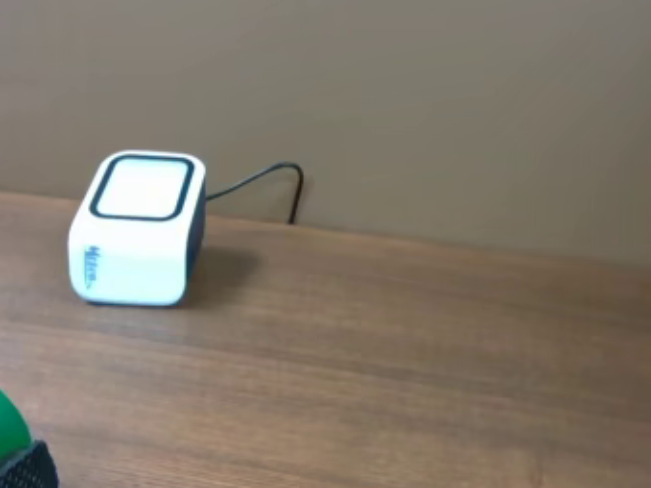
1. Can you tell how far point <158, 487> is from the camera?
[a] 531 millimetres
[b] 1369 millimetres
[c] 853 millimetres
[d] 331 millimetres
d
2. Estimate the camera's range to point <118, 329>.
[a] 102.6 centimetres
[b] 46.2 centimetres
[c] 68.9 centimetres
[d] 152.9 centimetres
b
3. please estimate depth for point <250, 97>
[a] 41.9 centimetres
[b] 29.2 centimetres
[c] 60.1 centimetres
c
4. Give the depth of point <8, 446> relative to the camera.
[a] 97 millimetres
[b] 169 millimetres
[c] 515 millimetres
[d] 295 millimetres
d
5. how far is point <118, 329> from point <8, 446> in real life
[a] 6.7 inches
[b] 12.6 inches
a
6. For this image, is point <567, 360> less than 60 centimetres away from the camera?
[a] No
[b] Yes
b
